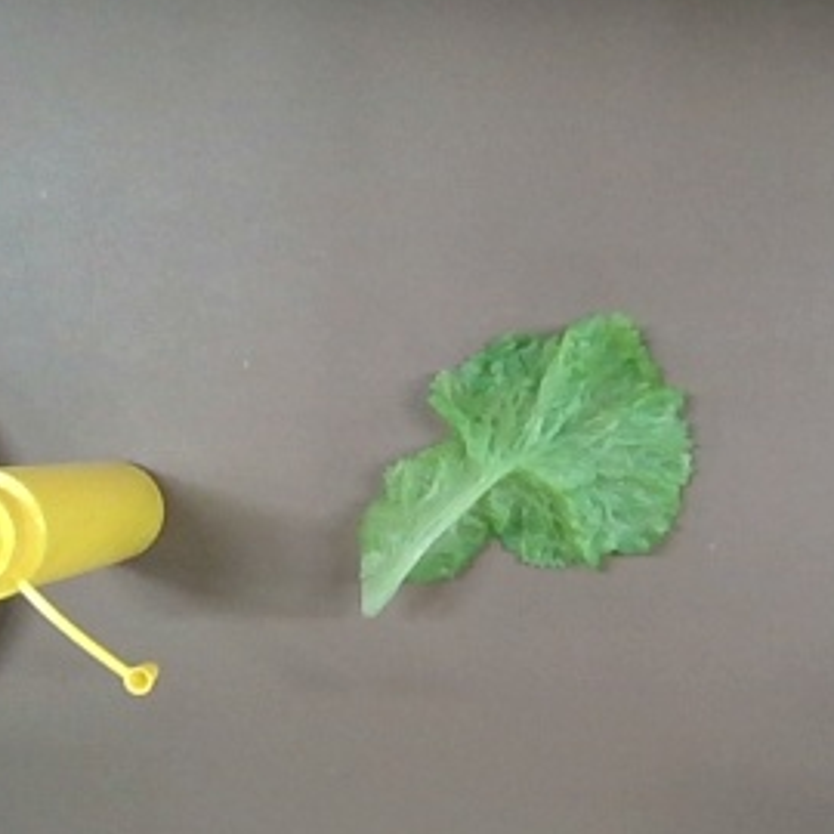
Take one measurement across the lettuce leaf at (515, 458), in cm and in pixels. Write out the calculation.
Real size ≈ 14.1 cm
Edge pixels: (384, 487), (682, 422)
Apparent size = sqrt((682 - 384)^2 + (487 - 422)^2) = 305 px
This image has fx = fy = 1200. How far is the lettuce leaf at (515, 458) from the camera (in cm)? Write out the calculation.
Distance from the camera = focal length * real size / apparent size = 1200 * 14.1 / 305 = 55.5 cm
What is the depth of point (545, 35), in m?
0.557
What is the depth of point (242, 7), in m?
0.556
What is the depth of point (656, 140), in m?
0.559
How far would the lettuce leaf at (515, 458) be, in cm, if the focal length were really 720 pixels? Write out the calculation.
Distance from the camera = focal length * real size / apparent size = 720 * 14.1 / 305 = 33.3 cm
